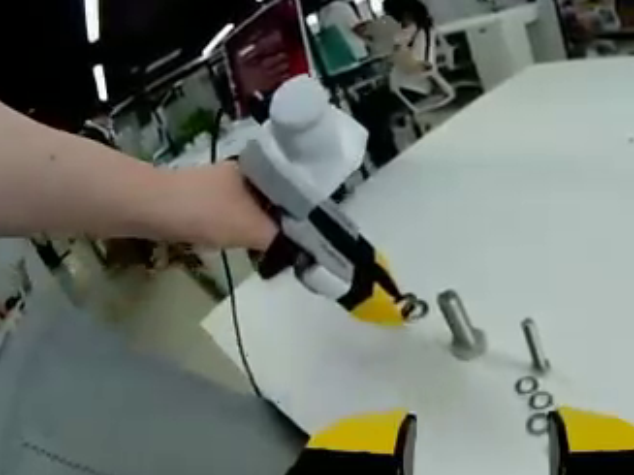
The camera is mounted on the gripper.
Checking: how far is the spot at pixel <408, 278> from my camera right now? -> approximately 48.7cm
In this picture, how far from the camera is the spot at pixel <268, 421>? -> approximately 40.9cm
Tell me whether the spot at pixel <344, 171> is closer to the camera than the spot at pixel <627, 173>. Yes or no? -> yes
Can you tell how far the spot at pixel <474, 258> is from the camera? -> approximately 45.0cm
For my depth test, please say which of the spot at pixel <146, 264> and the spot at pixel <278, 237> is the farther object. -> the spot at pixel <146, 264>
